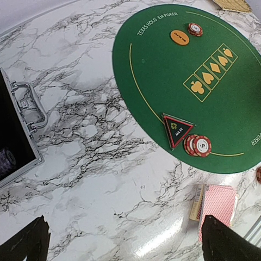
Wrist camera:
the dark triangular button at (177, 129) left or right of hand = right
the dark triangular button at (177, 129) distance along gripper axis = 9.3 inches
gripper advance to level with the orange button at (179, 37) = 15.5 inches
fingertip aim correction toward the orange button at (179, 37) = right: 5.4 inches and up: 5.5 inches
